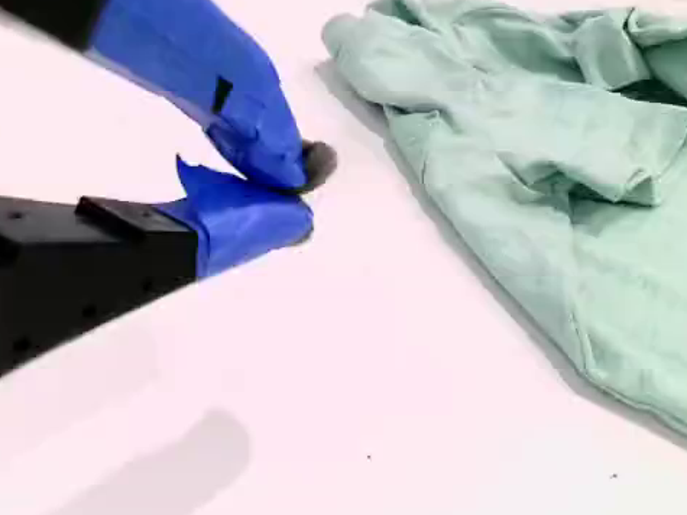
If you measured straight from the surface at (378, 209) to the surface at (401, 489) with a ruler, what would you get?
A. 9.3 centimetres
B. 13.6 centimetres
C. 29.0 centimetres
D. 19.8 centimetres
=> A. 9.3 centimetres
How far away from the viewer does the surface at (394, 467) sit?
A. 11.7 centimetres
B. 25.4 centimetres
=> A. 11.7 centimetres
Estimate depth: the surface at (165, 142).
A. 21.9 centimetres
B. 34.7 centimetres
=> A. 21.9 centimetres
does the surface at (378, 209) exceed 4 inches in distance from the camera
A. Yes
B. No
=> A. Yes
